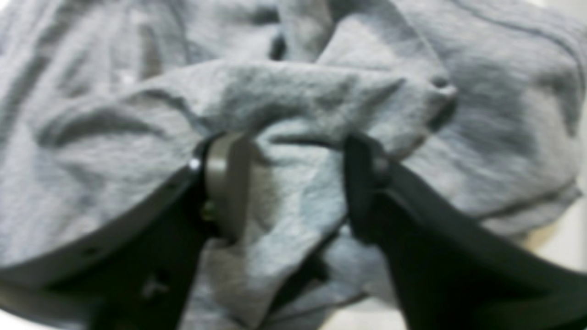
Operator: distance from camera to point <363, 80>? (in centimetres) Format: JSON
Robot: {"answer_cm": 10.5}
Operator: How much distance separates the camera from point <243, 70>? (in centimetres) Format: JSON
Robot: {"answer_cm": 10.5}
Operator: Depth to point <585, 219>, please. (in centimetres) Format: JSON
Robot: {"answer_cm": 14.2}
